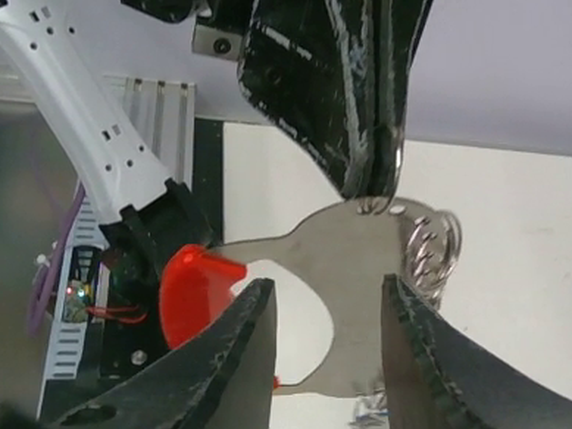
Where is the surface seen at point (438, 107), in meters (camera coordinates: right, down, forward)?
(0.219, -0.152, 0.892)

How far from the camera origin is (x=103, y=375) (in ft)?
1.970

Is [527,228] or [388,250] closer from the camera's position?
[388,250]

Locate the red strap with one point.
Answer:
(199,287)

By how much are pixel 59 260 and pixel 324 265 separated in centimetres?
55.2

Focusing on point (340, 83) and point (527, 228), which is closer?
point (340, 83)

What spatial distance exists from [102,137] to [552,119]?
0.676 metres

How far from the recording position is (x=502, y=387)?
0.265 feet

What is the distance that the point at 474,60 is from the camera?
0.832 metres

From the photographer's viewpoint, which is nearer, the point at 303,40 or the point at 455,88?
the point at 303,40

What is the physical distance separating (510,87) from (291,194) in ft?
1.178

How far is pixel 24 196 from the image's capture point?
70.8 cm

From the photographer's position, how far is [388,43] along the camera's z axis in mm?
173

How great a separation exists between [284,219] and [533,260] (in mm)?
321

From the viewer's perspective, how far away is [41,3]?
503 millimetres

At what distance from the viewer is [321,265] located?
16.9 centimetres

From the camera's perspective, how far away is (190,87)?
2.822 feet

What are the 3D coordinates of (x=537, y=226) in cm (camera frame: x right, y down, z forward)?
(33.6, 1.7, 82.2)

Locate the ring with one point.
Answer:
(431, 253)
